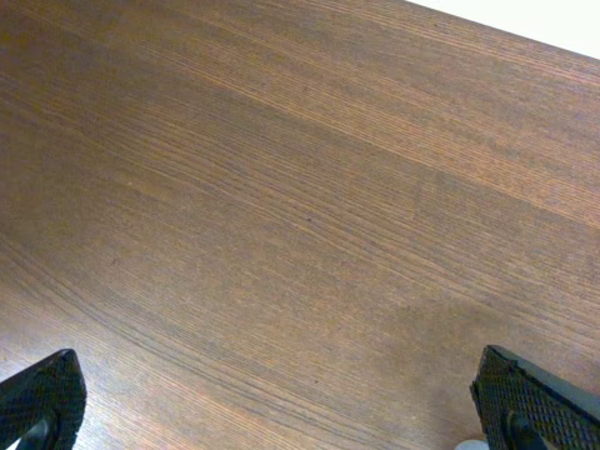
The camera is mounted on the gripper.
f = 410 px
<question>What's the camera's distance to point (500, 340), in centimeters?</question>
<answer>36.0 cm</answer>
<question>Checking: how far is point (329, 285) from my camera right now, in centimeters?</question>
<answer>38.0 cm</answer>
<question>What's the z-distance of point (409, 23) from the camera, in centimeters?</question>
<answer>40.6 cm</answer>
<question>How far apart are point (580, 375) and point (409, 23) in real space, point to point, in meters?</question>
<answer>0.357 m</answer>
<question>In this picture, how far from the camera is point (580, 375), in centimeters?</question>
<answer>35.0 cm</answer>
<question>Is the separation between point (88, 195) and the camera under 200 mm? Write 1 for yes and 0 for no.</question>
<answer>0</answer>
